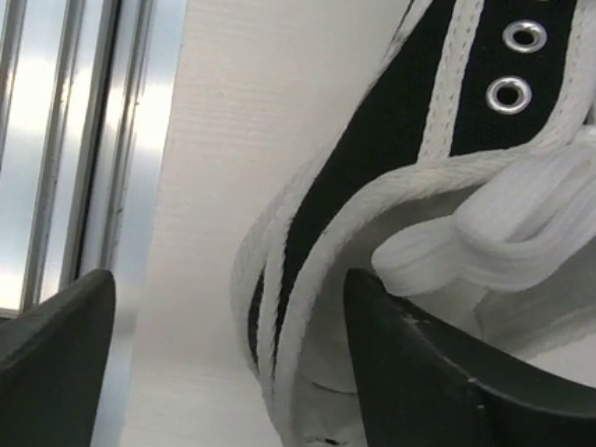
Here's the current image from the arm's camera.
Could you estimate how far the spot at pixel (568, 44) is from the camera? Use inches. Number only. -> 4.9
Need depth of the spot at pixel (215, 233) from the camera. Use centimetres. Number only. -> 27.9
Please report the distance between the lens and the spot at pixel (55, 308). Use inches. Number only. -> 4.2
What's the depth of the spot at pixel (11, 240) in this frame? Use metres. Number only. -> 0.267
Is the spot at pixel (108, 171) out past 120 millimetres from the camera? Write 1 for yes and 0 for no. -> 1
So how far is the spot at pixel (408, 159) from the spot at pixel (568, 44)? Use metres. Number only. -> 0.042
